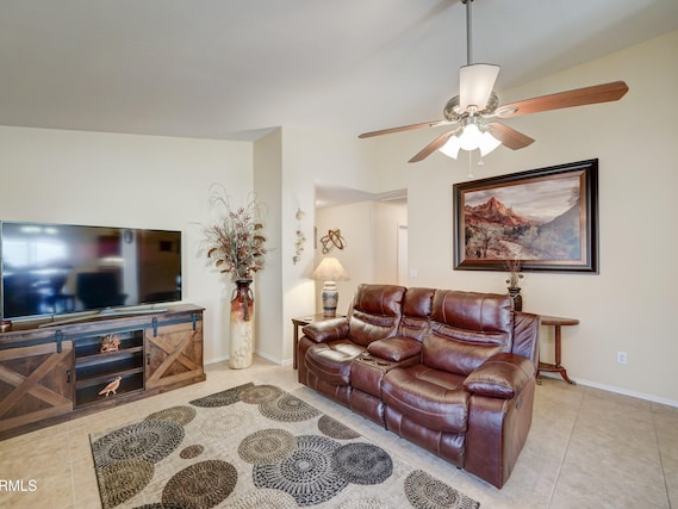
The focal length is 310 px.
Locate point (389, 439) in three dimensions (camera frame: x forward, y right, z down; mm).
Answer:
(2346, 375, 1401)

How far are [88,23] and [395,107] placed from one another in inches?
113

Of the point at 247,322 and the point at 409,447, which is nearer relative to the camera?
the point at 409,447

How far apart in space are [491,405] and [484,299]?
1.05m

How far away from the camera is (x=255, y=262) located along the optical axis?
4022 millimetres

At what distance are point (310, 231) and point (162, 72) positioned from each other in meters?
2.33

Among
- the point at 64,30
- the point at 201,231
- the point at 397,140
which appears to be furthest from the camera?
the point at 397,140

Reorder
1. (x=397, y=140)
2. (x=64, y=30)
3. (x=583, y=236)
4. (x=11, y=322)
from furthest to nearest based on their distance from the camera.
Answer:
1. (x=397, y=140)
2. (x=583, y=236)
3. (x=11, y=322)
4. (x=64, y=30)

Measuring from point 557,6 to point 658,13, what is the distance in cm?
101

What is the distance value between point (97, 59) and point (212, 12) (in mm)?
946

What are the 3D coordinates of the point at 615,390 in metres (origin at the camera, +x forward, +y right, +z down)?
(3.12, 2.74, 1.35)

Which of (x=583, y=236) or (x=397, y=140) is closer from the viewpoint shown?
(x=583, y=236)

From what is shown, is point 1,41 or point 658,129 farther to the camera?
point 658,129

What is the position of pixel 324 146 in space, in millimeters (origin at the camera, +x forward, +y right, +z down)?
(4305, -208, -1519)

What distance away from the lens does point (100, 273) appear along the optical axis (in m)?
2.92

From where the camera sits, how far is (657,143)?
2.91 meters

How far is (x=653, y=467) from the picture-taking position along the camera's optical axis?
6.63ft

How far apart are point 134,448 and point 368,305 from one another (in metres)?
2.32

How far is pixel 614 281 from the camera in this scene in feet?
10.2

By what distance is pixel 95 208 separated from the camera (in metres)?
3.13

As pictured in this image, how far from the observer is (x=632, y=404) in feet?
9.39

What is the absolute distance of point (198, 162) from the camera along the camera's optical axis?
3.84 m

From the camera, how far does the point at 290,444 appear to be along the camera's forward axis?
88.5 inches
